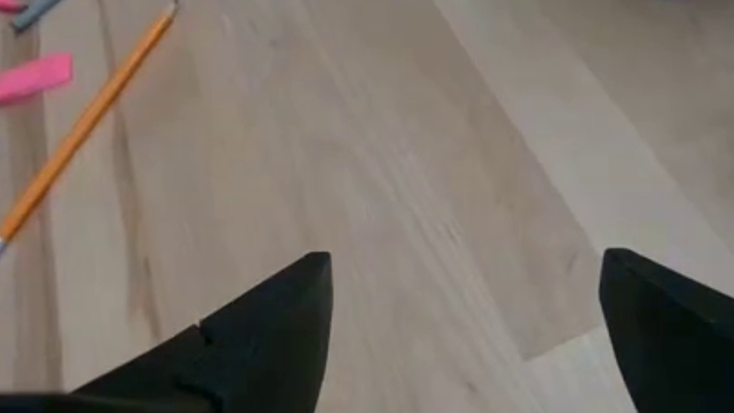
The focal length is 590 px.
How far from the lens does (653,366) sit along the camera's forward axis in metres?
0.085

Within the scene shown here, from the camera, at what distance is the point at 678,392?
0.079 metres

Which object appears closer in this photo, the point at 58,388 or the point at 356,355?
the point at 356,355

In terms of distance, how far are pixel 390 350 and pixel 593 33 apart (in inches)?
7.35

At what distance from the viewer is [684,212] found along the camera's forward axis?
23.6 cm

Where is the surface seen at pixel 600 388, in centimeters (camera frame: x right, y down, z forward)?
(8.7, 6.8, 21.6)

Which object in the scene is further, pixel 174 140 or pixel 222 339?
pixel 174 140

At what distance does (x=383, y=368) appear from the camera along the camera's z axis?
0.240 m

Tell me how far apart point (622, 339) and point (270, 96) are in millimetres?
257

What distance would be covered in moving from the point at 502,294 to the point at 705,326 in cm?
17.0

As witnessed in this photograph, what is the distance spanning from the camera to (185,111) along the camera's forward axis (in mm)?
330

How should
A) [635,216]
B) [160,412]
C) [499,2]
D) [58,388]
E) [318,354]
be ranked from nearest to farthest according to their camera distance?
[160,412], [318,354], [635,216], [58,388], [499,2]

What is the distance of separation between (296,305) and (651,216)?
203 mm

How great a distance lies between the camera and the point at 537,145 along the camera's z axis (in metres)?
0.267

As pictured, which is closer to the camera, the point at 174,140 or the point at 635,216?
the point at 635,216

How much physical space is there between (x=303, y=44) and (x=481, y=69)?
0.104 metres

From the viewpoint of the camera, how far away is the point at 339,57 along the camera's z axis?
0.321m

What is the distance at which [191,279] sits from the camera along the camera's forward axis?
28.0cm

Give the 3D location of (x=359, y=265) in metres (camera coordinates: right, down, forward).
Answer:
(-0.003, 0.026, 0.263)

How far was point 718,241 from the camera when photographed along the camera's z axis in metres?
0.227

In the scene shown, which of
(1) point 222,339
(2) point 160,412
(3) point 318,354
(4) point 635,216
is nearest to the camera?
(2) point 160,412

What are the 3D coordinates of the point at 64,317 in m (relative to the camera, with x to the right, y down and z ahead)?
(-0.142, 0.052, 0.288)

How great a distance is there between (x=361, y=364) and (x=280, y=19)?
0.690 ft
